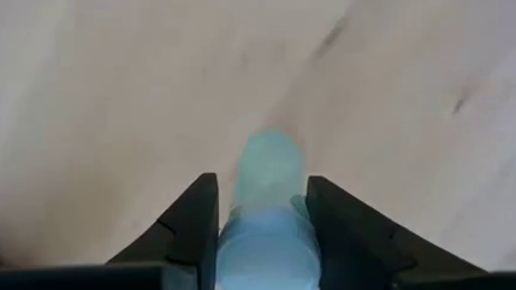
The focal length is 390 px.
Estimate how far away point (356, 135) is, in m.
0.245
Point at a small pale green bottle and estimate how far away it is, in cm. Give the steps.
Pixel: (264, 237)
Edges: (227, 221), (309, 221)
Size in the image = 309 - 227 = 82 px
Actual size: about 1.9 cm
Depth = focal length * actual size / size in the image = 390 * 1.9 / 82 = 9.0 cm
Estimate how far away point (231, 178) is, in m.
0.260
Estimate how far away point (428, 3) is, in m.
0.220
